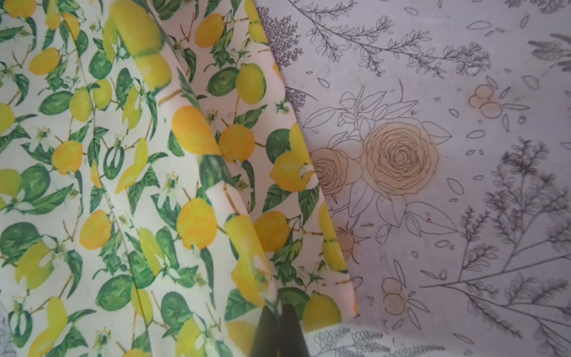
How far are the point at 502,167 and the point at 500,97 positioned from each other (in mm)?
35

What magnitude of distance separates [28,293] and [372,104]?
0.260 metres

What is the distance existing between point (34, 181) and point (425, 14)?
285 mm

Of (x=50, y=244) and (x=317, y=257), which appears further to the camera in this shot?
(x=50, y=244)

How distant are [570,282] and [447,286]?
5.3cm

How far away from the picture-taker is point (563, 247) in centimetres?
12.1

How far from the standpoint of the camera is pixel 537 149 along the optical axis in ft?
0.421

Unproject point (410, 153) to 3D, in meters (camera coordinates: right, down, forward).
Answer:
(0.070, -0.013, 0.139)

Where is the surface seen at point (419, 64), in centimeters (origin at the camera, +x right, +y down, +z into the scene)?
(7.7, -6.1, 14.4)

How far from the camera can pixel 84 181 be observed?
17.0 cm

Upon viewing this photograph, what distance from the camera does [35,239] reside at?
0.562 ft

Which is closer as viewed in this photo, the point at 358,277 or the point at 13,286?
the point at 358,277

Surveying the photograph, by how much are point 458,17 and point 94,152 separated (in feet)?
0.802

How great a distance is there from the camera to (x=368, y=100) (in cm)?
14.7

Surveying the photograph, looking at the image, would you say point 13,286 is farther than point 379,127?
Yes

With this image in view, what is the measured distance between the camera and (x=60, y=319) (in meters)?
0.161

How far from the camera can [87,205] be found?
16.8 centimetres

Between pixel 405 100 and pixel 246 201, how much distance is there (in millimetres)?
108

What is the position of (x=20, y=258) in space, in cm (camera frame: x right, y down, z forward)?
(-19.0, 5.4, 17.0)

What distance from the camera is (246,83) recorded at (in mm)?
157

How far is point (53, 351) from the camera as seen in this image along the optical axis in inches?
6.23
